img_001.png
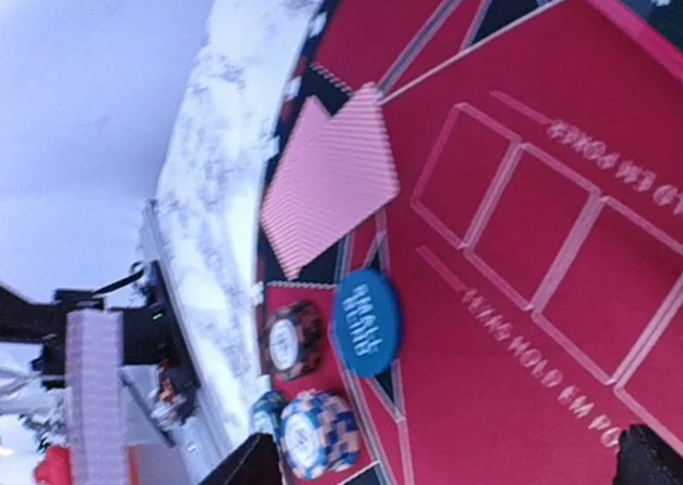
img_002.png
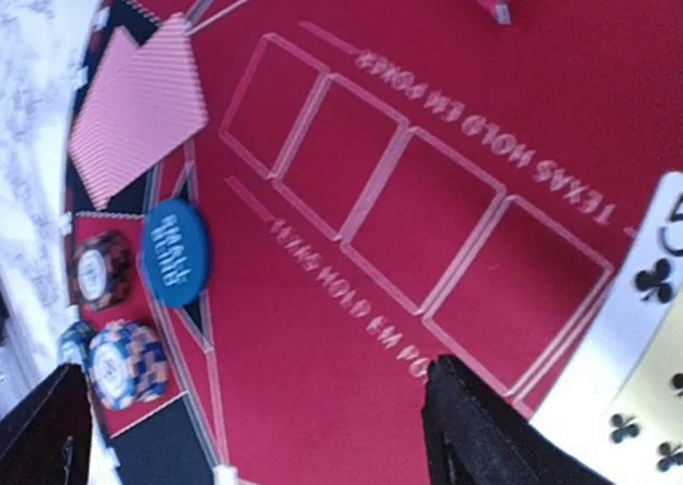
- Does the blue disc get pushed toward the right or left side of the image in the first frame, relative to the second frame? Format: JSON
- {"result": "right"}
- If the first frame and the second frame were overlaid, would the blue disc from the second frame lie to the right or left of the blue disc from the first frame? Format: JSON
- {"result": "left"}
